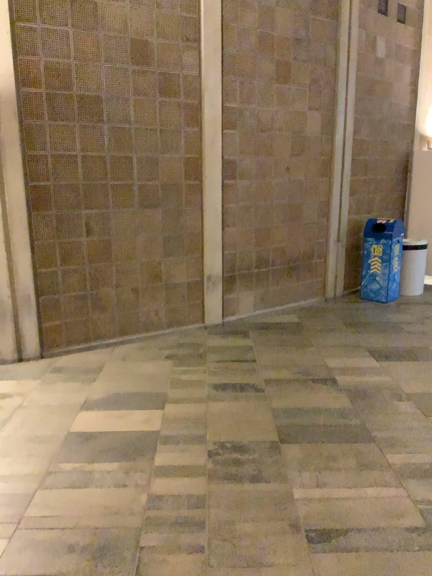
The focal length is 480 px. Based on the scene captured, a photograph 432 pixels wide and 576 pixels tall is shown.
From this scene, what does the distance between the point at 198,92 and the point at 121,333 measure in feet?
8.20

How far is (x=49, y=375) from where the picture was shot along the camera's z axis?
4020 millimetres

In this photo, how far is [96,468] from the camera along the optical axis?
108 inches

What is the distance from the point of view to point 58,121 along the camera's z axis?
4129 mm

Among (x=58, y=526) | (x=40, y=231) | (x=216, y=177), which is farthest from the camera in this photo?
(x=216, y=177)

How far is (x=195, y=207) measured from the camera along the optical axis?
4.95 meters

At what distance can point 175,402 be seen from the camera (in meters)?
3.54

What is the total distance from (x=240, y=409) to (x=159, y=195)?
230 cm

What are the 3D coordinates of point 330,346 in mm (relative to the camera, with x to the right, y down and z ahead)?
(1106, 620, 4598)

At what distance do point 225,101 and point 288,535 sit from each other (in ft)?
13.3

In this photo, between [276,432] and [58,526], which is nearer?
[58,526]

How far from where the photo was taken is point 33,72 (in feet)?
13.0

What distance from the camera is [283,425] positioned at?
3213 millimetres

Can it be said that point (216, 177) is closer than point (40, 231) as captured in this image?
No

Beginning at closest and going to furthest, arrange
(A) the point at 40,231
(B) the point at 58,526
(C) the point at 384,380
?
(B) the point at 58,526 < (C) the point at 384,380 < (A) the point at 40,231

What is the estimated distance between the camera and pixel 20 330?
430 centimetres

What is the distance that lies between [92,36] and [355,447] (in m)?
3.84

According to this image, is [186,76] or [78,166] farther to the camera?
[186,76]

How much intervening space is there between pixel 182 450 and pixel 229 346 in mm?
1809

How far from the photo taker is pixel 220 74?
4.83 m

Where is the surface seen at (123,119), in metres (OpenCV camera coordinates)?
(-0.84, -1.49, 4.41)

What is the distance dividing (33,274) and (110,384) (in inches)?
49.0

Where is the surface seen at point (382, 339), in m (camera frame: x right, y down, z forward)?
(1.65, 0.57, 4.73)
